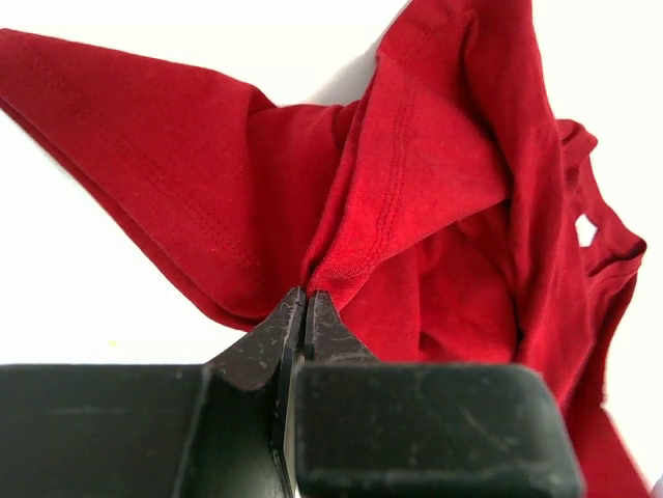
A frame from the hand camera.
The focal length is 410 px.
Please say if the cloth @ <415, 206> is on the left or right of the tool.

Pretty sure it's right.

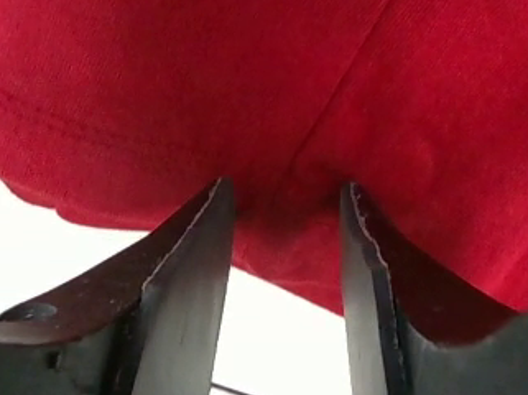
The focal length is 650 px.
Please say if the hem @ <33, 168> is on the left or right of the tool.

Pretty sure it's left.

